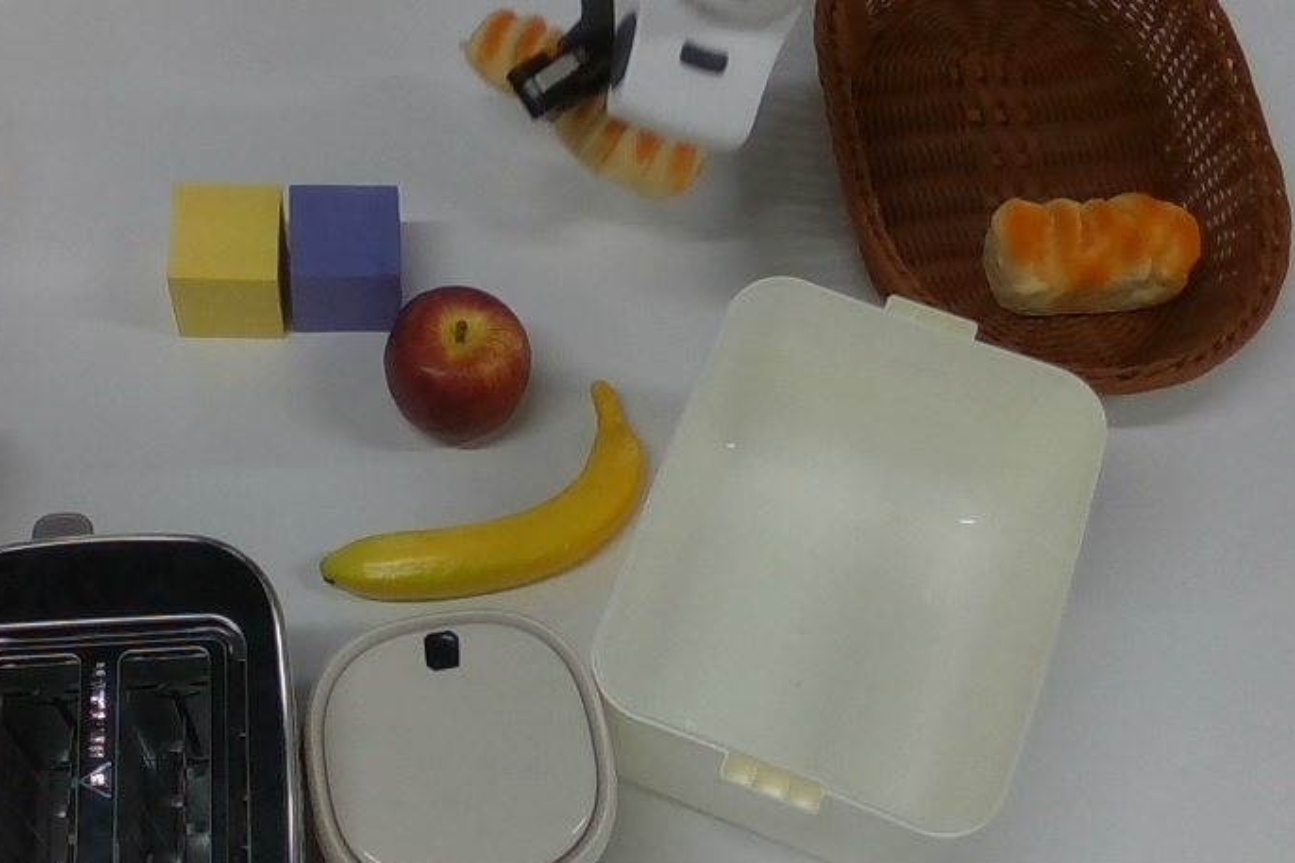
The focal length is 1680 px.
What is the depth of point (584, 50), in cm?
81.8
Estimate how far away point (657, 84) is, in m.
0.729
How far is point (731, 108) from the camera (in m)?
0.739
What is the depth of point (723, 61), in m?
0.732
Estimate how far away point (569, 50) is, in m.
0.830
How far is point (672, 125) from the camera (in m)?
0.737
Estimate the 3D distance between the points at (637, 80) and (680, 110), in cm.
2.3
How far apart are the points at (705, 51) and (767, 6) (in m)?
0.033
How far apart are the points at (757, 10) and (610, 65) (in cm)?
11.0
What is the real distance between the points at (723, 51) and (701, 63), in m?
0.012
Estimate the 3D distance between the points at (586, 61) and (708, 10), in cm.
11.6
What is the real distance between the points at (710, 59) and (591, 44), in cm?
9.6
